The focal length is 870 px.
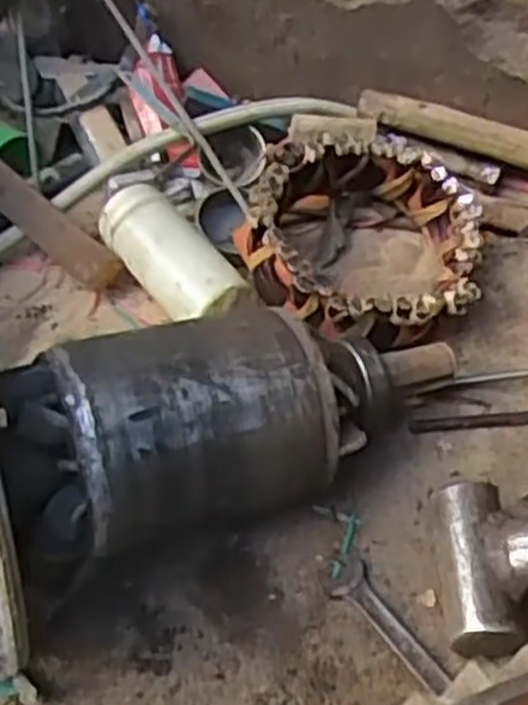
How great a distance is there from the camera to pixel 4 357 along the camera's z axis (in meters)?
0.610

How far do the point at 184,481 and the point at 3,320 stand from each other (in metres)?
0.268

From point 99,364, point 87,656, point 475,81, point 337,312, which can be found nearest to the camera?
point 99,364

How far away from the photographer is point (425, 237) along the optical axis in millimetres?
655

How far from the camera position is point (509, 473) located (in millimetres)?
527

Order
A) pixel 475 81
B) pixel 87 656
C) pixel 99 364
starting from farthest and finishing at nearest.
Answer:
1. pixel 475 81
2. pixel 87 656
3. pixel 99 364

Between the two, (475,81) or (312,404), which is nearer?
(312,404)

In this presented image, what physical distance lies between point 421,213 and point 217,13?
231 mm

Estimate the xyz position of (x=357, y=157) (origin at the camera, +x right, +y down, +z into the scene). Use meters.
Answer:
(0.067, -0.138, 0.625)

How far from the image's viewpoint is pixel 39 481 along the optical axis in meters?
0.427

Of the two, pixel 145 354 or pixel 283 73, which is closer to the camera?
pixel 145 354

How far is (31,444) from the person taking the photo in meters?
0.415

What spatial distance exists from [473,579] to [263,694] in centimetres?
12.6

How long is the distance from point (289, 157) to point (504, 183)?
184mm

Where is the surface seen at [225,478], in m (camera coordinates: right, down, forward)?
(-0.019, 0.064, 0.434)

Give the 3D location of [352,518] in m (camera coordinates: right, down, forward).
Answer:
(0.053, 0.100, 0.515)

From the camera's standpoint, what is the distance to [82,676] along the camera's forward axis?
0.459m

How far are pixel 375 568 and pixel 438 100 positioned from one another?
1.216ft

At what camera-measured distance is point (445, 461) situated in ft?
1.761

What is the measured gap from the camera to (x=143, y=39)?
71.1cm

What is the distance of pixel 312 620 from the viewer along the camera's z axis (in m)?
0.476

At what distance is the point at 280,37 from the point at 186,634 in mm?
454

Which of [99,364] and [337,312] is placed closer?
[99,364]
